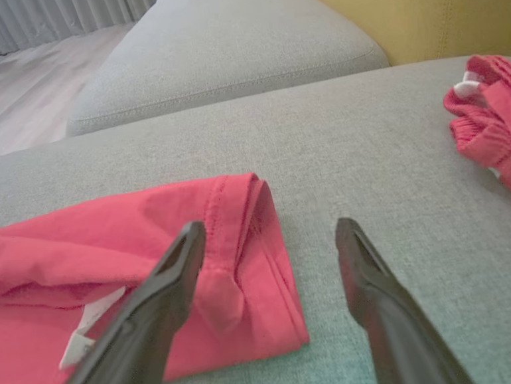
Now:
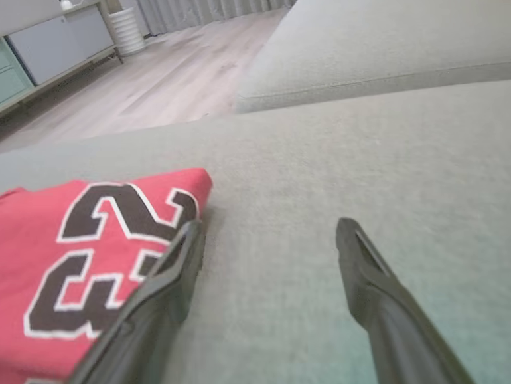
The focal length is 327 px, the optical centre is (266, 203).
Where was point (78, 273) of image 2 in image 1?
out of view
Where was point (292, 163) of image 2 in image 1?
[71, 191]
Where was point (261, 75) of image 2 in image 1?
[90, 96]
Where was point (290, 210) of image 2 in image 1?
hidden
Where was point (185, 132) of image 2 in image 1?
out of view
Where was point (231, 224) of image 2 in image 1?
out of view
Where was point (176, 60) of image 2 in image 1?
[30, 81]
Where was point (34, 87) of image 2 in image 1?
out of view
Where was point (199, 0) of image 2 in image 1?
[51, 13]
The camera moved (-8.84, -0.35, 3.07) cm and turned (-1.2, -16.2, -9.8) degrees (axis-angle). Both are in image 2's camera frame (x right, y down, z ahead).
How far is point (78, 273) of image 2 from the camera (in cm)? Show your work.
Same point in image 1: out of view, so can't triangulate
Depth by eye ≈ 15.8 cm
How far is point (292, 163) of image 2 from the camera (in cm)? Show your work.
Same point in image 1: (71, 191)
Lens distortion: small
Corrected for the turn = (71, 191) rotated by (1.2, 16.2, 9.8) degrees = (185, 164)
Parallax in x = 185 - 292 = -107 px
Pixels from centre = 185 - 266 = -81 px
Depth = (focal length × move right - pixels from centre × move ahead) / parallax = (327 × (-8.84) - (-81) × 3.07) / (-107) = (-2890.68 - (-248.67)) / (-107) = -2642.01 / (-107) = 24.7 cm
